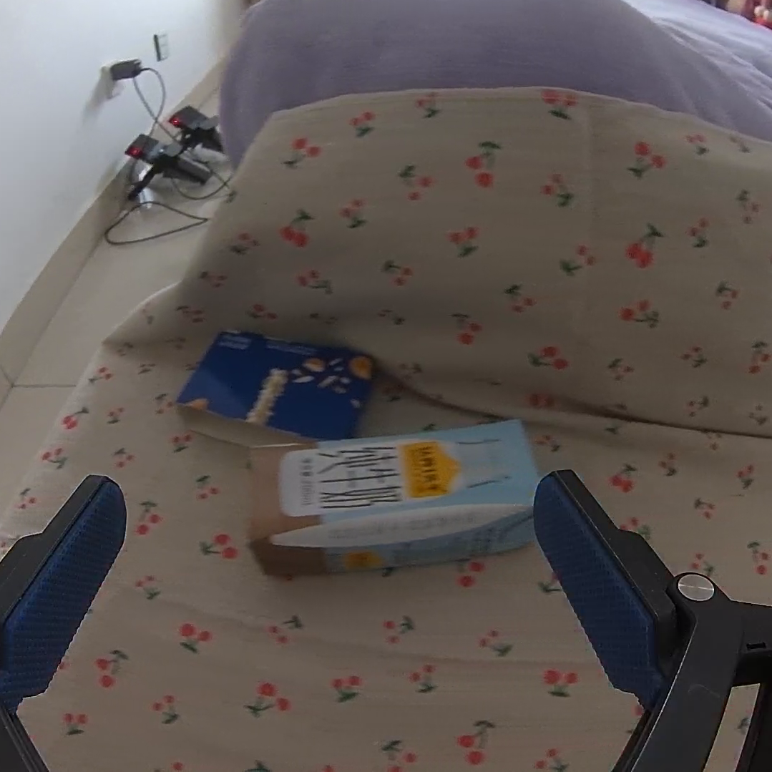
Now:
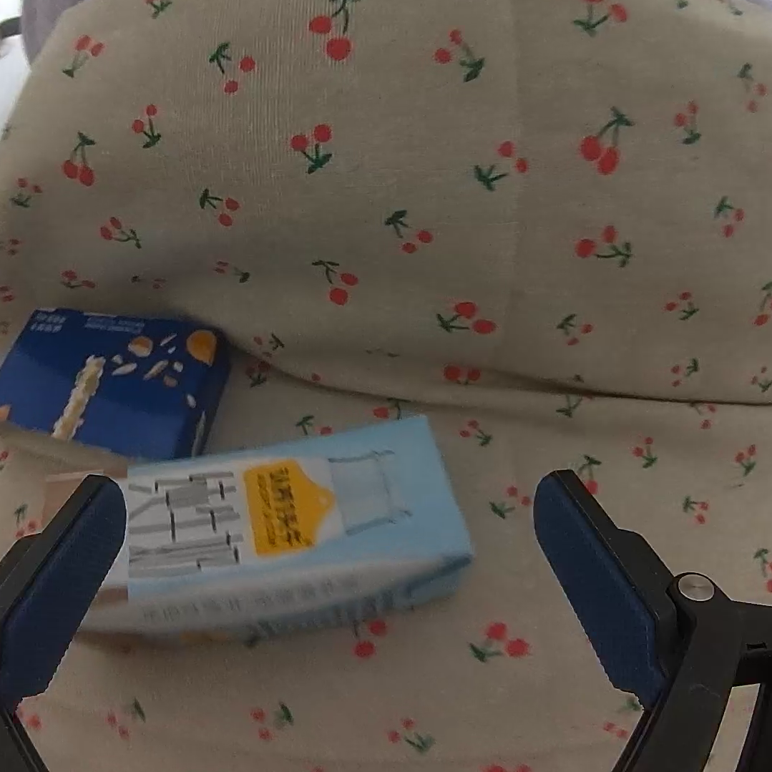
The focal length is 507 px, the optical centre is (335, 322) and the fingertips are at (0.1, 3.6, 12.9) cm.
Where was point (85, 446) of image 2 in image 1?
[275, 430]
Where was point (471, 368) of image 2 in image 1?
[548, 396]
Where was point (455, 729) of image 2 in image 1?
[527, 640]
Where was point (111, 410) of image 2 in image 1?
[294, 406]
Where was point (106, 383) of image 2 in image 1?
[289, 388]
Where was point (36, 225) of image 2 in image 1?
[245, 268]
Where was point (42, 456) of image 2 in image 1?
[221, 440]
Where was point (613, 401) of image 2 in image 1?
[647, 426]
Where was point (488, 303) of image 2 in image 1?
[564, 348]
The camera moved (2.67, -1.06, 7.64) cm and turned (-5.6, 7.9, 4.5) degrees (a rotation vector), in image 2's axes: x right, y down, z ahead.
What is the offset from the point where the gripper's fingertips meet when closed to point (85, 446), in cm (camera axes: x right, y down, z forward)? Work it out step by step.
In image 1: (275, 430)
Lens distortion: too large to triangulate
Depth by eye ≈ 16.2 cm
Right of the camera ≈ -9.0 cm
Down from the camera ≈ 4.5 cm
Offset = (right, down, depth) - fingertips = (-9.0, 4.5, 16.2) - (0.1, 3.6, 12.9) = (-9.1, 0.9, 3.3) cm
Between the fingers? no
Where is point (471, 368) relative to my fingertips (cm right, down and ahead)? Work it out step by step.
In image 1: (548, 396)
Lens distortion: too large to triangulate
Depth by eye ≈ 16.0 cm
Right of the camera = (x - centre x) × depth / focal length = (471 - 335) × 16.0 / 507 = 4.3 cm
Down from the camera = (y - centre y) × depth / focal length = (368 - 322) × 16.0 / 507 = 1.5 cm
Offset = (right, down, depth) - fingertips = (4.3, 1.5, 16.0) - (0.1, 3.6, 12.9) = (4.2, -2.1, 3.1) cm
Between the fingers? no
